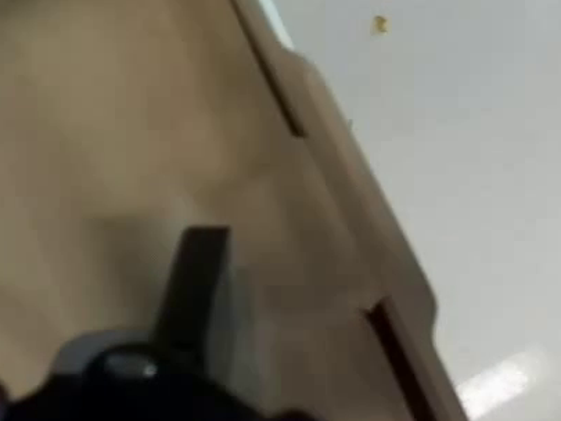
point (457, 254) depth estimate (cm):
32.6
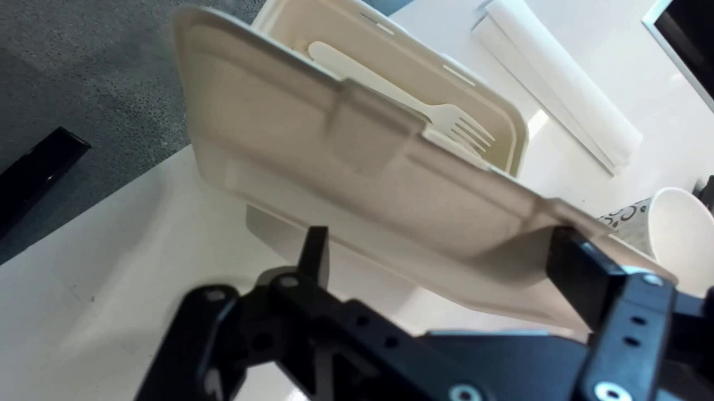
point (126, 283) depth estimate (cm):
25.5
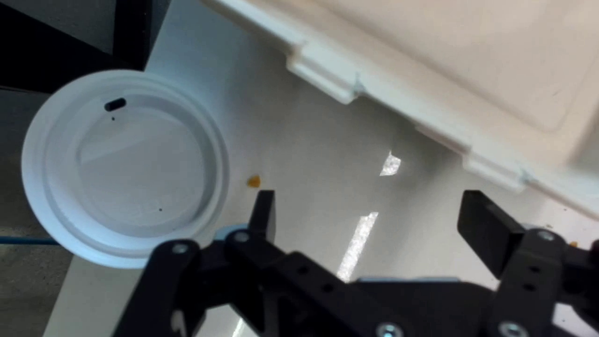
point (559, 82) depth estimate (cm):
19.3
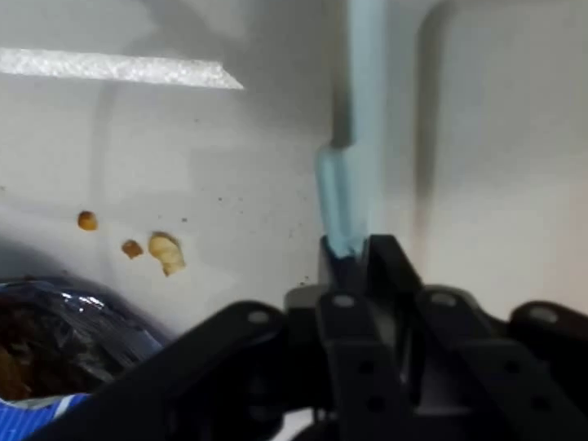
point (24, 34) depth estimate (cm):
19.2
